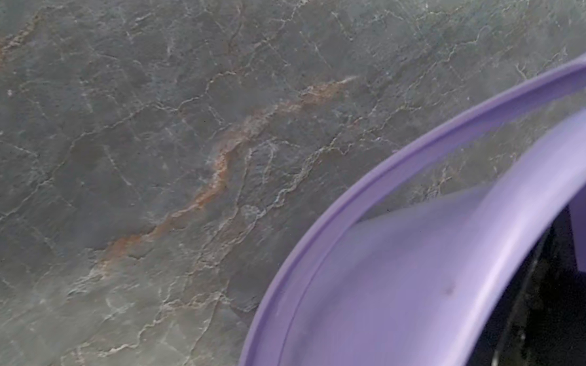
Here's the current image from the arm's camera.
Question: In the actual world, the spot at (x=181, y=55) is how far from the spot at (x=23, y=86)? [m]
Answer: Around 0.076 m.

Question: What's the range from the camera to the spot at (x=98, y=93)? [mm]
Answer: Around 252 mm.

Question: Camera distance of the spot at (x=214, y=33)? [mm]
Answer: Around 271 mm.

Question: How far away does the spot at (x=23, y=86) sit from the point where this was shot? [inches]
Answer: Around 9.7 in.

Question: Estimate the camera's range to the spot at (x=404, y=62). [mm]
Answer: Around 296 mm.

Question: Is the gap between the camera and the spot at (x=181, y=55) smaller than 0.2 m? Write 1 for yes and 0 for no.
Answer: 0

